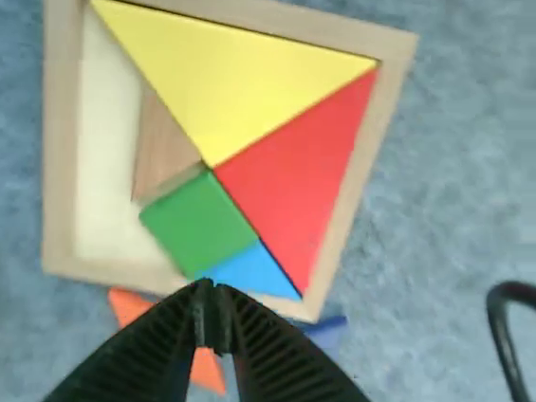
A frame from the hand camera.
**Question:** How far back from the lens is the square wooden tray at (390, 107)?
**Answer:** 14.9 centimeters

**Question:** How wide must the gripper open to fit around the green square at (198, 222)?
**Answer:** 3.5 centimeters

**Question:** From the camera's point of view, is the big yellow triangle at (222, 80) or the small blue triangle at (251, 267) farther away?
**Answer:** the small blue triangle

